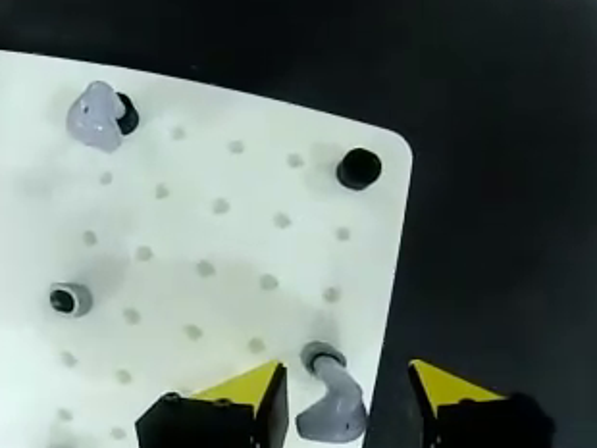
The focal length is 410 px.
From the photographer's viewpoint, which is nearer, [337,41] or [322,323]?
[322,323]

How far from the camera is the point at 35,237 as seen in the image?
0.385 ft

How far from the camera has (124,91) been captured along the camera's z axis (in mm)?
129

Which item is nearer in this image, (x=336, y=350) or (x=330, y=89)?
(x=336, y=350)

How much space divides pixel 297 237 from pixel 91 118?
0.07 meters

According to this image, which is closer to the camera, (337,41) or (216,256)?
(216,256)

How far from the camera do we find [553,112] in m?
0.16

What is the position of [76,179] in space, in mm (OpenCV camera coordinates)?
(-75, -14, 122)

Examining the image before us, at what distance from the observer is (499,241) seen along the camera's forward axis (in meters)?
0.14

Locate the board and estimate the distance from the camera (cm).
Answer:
(218,224), 12.7 cm

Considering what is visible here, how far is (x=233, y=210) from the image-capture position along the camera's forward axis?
0.13 metres

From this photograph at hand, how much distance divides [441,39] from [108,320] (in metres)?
0.17

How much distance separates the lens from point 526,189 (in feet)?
0.49

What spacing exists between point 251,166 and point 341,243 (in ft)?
0.13

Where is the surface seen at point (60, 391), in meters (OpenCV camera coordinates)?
(-0.081, 0.054, 0.111)

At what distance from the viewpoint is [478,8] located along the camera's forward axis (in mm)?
163

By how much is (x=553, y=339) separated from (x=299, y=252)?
0.11 m

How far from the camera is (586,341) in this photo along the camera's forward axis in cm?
14.5
